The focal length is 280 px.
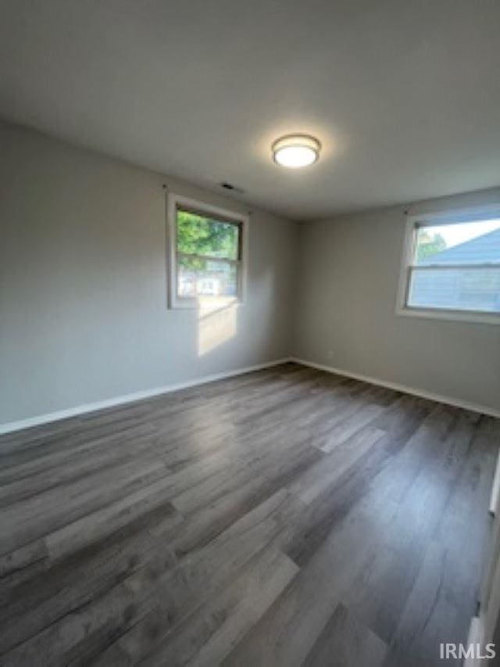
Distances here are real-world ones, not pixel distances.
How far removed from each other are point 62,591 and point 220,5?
2599 mm

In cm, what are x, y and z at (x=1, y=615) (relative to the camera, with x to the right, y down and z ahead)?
(-97, 110, 109)

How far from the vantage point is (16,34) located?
139 centimetres

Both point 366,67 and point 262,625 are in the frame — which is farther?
point 366,67

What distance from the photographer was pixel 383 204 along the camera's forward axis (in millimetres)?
3670

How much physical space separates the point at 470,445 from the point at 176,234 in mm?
3580

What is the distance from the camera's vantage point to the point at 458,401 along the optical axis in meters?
3.29

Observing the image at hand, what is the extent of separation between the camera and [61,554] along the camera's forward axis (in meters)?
1.36

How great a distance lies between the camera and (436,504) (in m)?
1.75

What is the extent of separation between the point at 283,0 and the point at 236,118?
0.86m

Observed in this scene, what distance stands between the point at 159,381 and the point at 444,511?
285 centimetres

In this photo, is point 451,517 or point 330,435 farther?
point 330,435

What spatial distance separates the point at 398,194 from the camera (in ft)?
10.8

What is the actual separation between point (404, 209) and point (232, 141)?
2489mm

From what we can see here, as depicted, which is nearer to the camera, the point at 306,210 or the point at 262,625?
the point at 262,625

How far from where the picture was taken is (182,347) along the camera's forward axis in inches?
138

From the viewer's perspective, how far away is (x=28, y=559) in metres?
1.33

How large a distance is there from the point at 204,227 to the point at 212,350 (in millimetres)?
1614

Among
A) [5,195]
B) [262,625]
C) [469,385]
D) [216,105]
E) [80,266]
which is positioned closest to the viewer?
[262,625]

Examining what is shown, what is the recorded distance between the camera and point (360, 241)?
406 centimetres

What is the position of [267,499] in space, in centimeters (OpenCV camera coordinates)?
(11, 103, 175)

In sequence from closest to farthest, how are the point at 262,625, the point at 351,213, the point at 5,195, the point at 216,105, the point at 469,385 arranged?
the point at 262,625 → the point at 216,105 → the point at 5,195 → the point at 469,385 → the point at 351,213

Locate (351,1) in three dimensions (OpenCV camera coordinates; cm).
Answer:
(42, -138, 117)
